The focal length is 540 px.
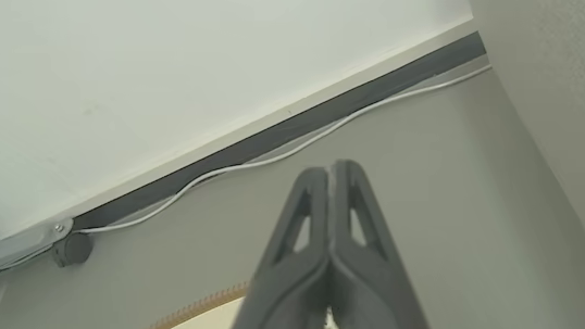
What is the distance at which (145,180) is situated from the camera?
97.4cm

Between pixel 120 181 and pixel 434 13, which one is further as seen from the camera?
pixel 120 181

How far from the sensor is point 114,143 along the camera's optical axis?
3.027 ft

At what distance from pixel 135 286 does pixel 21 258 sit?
286 millimetres

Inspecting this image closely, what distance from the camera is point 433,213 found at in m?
0.682

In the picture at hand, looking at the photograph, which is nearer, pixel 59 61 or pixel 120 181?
pixel 59 61

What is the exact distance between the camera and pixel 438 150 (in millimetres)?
746

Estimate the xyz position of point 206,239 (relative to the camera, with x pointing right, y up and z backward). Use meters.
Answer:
(-0.142, -0.120, -0.883)

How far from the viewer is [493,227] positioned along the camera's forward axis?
0.626 meters

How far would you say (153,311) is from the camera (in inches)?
32.74

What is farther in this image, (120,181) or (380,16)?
(120,181)

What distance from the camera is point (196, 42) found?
79.0 centimetres

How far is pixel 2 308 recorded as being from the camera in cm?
104.8

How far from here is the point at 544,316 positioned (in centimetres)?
53.2

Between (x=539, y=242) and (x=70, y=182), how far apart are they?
78.6 centimetres

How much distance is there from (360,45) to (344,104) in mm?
113

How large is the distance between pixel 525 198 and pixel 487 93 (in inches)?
7.90

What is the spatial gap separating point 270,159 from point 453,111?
1.060 ft

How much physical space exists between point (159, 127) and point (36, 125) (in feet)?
0.633

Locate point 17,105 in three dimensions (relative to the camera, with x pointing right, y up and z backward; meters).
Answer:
(-0.431, 0.093, -0.849)

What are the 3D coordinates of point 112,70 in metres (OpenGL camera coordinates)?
(-0.275, 0.145, -0.815)
